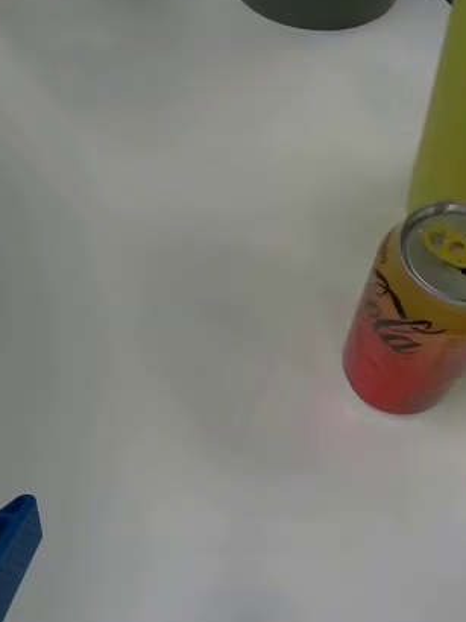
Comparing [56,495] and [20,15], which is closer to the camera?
[56,495]

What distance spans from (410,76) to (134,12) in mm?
236

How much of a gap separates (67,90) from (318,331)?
0.268m

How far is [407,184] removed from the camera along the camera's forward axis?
0.421 metres

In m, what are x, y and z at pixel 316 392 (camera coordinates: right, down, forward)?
(0.048, 0.047, 0.339)

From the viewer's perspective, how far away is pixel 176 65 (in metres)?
0.480

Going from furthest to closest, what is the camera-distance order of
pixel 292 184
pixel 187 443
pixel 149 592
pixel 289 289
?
pixel 292 184 > pixel 289 289 > pixel 187 443 > pixel 149 592

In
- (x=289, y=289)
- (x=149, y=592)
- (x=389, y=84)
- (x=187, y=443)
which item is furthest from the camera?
(x=389, y=84)

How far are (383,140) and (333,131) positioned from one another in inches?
1.49

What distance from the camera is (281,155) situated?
1.423 ft

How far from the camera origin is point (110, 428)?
0.322 metres

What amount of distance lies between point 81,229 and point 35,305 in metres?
0.061

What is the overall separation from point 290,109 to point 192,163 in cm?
9.3

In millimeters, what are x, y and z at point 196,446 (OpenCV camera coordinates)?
(-19, 73, 319)

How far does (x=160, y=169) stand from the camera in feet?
1.386

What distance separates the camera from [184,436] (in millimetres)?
322

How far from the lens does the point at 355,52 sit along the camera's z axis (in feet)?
1.623

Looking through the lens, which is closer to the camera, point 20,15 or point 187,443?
point 187,443

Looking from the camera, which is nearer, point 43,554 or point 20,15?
point 43,554

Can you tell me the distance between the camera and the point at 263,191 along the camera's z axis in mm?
416

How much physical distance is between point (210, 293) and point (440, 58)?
186 mm

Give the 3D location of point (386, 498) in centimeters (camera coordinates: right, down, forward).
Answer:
(8.1, 9.9, 30.8)

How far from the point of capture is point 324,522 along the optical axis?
301 millimetres
